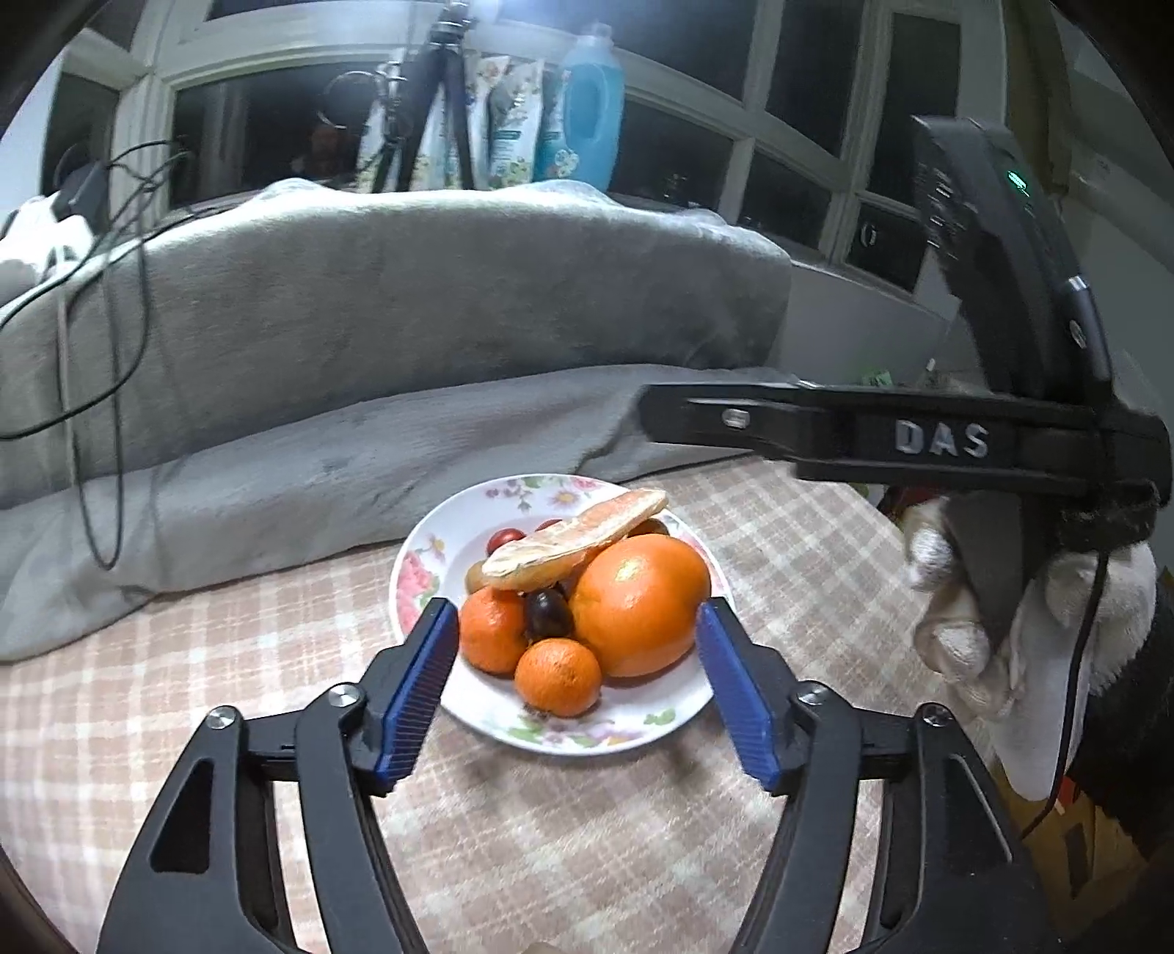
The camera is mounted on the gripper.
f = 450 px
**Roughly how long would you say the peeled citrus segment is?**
approximately 11.4 cm

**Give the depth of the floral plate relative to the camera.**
approximately 23.6 cm

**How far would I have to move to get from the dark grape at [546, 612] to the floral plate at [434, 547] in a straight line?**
approximately 8.3 cm

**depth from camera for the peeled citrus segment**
approximately 21.1 cm

